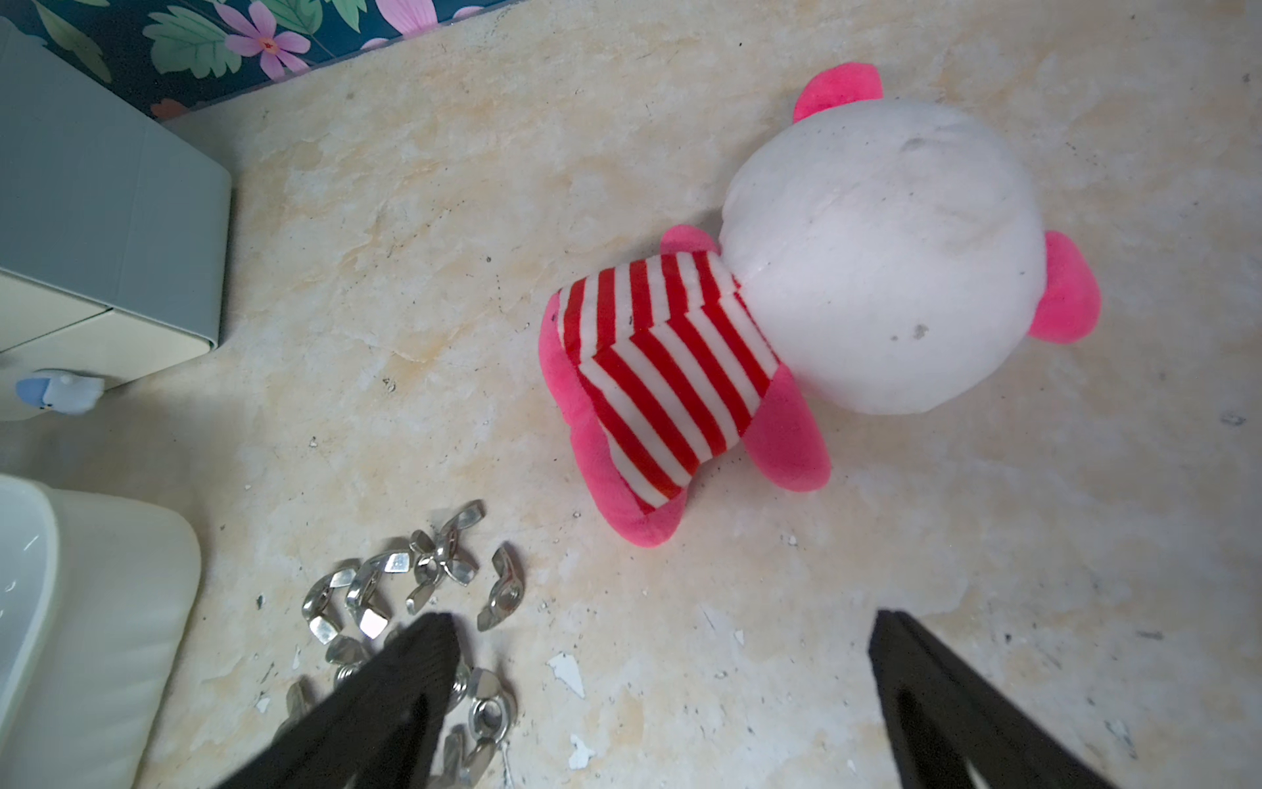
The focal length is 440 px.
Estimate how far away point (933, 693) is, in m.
0.071
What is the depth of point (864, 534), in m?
0.186
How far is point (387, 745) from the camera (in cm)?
8.2
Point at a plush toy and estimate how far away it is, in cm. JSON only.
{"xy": [891, 269], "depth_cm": 13.5}
